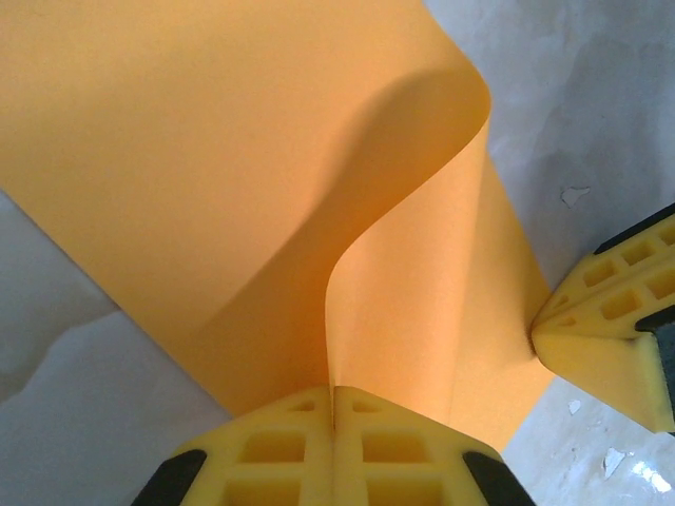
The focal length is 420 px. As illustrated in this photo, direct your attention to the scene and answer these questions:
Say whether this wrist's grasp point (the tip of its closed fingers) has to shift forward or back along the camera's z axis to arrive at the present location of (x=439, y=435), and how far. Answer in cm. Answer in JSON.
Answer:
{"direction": "back", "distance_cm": 2.5}

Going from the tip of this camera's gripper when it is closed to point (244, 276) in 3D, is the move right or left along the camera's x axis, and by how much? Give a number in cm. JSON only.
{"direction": "left", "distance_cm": 1.9}

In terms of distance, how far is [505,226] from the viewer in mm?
127

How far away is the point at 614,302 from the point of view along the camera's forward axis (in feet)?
0.39

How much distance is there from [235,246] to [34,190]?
36 millimetres

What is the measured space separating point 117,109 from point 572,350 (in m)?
0.13

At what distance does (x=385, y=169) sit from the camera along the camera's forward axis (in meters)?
0.10

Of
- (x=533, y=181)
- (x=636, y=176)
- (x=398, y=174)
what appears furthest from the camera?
(x=636, y=176)

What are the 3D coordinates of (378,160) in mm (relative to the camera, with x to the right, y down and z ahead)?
(12, -24, 103)

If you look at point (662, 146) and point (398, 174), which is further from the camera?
point (662, 146)

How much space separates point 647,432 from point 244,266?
0.659ft

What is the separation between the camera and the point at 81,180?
0.07 m

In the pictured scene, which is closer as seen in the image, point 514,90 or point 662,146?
point 514,90

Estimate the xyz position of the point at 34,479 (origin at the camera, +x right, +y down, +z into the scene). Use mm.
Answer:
(-53, 40, 74)

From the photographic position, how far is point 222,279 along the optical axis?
8.7cm

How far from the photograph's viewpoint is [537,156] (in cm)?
13.1

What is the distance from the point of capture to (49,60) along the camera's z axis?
0.07 meters

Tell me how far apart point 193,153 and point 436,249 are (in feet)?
0.21

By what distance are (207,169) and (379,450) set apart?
63mm

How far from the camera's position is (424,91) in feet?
0.35

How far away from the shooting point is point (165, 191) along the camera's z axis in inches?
3.15

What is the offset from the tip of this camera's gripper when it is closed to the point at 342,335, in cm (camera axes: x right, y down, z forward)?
(0.2, -1.5, 0.7)

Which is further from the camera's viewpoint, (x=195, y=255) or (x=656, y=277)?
(x=656, y=277)

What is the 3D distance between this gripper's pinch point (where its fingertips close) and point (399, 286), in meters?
0.03

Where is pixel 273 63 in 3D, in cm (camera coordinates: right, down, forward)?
(-1.2, -4.1, 8.8)

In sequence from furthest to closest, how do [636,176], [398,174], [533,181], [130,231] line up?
[636,176]
[533,181]
[398,174]
[130,231]
